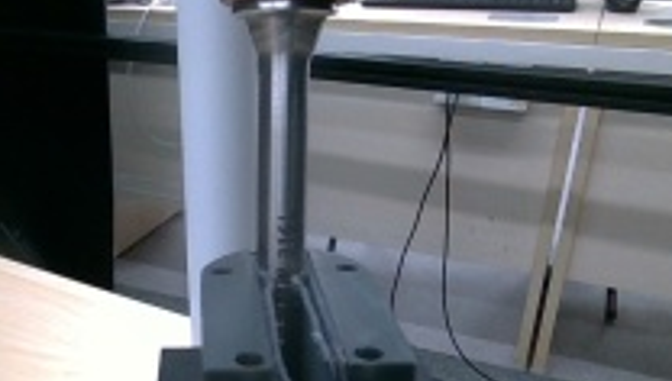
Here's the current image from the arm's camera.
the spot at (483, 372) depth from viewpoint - 1.58 m
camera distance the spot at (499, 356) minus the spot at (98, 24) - 0.31 m
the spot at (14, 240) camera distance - 1.57 m
